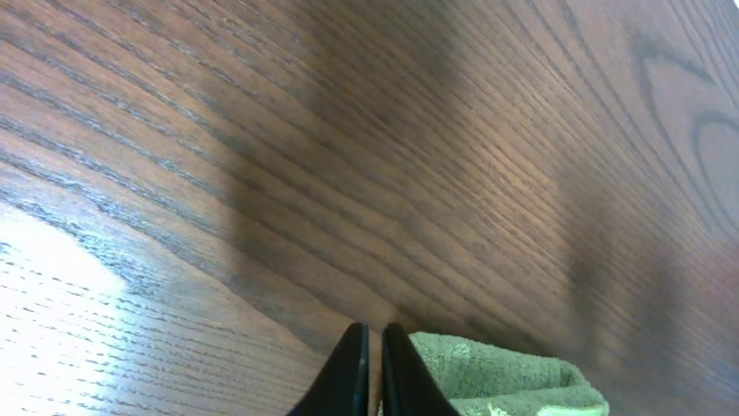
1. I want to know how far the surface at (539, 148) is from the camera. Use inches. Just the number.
8
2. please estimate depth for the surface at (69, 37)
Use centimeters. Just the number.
12
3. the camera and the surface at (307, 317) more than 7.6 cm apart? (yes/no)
Yes
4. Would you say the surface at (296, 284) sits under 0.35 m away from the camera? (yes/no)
Yes
